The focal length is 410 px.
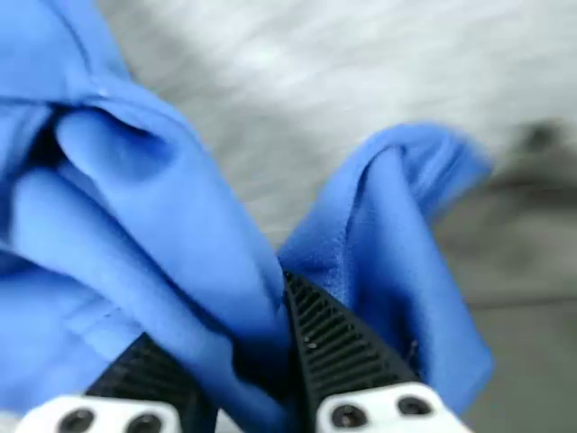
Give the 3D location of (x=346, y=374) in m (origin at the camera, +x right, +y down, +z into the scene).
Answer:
(0.014, 0.033, 0.083)

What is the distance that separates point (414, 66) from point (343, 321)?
0.09m

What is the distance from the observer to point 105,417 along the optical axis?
70 millimetres

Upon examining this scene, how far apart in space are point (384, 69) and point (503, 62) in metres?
0.04

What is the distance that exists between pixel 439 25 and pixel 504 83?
2.9cm

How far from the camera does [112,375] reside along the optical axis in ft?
0.27

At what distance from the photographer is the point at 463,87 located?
139 millimetres

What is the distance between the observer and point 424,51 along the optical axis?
0.14m

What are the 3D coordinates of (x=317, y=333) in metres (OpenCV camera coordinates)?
(0.009, 0.028, 0.096)

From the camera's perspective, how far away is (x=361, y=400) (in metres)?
0.07

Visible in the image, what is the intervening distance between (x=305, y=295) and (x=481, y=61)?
9.7 cm

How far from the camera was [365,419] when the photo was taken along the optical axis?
0.07 metres

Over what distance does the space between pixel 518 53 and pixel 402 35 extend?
0.04 metres

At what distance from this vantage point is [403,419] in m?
0.07

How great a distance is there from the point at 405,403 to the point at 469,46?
0.375 feet

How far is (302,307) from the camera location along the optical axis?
0.11m

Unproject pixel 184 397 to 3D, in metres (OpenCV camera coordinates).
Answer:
(-0.018, 0.036, 0.081)

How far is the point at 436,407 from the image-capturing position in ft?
0.24
